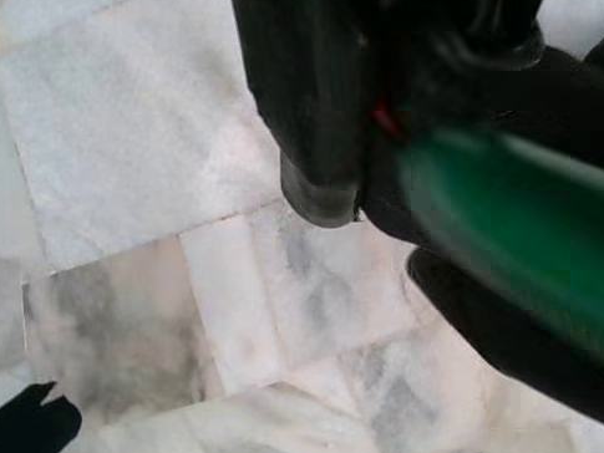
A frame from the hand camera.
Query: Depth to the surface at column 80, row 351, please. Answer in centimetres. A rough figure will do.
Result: 84 centimetres
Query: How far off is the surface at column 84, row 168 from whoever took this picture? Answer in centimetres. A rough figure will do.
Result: 74 centimetres
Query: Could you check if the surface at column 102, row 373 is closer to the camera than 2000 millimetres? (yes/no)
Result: yes
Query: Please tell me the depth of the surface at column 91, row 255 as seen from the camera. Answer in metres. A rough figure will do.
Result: 0.78 metres
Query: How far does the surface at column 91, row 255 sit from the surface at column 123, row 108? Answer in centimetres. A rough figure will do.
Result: 23 centimetres
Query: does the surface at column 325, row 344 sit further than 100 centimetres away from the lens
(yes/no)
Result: no
